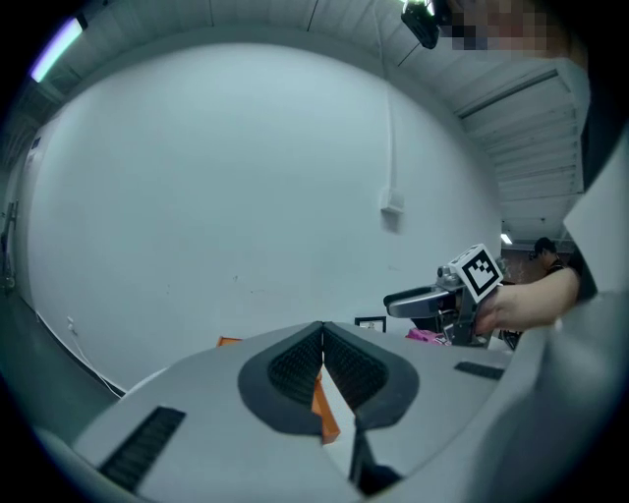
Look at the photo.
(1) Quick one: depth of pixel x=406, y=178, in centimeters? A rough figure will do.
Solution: 59 cm
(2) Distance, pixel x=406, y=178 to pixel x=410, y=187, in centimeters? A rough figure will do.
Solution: 5 cm
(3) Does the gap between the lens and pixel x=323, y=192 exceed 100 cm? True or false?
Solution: false
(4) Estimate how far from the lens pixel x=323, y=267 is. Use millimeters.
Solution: 504 mm
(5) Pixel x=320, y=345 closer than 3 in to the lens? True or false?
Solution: false
